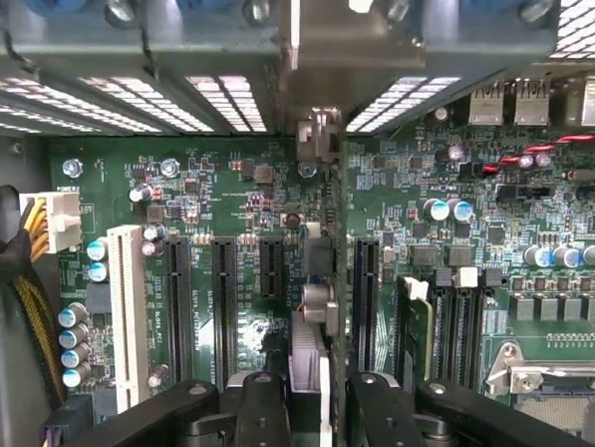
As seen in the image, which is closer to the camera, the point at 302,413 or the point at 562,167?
the point at 302,413

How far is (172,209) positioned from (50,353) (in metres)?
0.08

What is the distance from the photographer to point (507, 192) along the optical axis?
0.546 feet

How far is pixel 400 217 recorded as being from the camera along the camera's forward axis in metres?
0.17

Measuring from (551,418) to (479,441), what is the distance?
0.13m

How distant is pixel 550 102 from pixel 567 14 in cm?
6.8

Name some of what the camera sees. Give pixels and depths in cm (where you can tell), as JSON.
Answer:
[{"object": "motherboard", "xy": [220, 183], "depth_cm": 16.8}, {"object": "gpu", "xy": [333, 281]}, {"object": "processor socket", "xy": [558, 382], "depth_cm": 17.9}]

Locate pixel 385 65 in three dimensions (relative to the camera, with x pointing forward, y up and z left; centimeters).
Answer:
(6.5, 2.6, -1.5)

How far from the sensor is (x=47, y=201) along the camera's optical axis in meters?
0.14

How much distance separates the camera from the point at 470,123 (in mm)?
154

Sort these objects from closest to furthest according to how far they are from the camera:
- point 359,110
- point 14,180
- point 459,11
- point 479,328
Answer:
point 459,11 < point 359,110 < point 14,180 < point 479,328

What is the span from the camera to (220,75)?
0.237 feet

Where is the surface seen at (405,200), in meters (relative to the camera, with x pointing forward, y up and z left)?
(0.171, 0.010, -0.046)

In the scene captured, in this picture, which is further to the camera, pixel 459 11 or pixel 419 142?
pixel 419 142

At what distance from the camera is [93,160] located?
16.6cm

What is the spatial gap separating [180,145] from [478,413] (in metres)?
0.14

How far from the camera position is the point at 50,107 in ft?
0.33

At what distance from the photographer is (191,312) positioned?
0.17 m
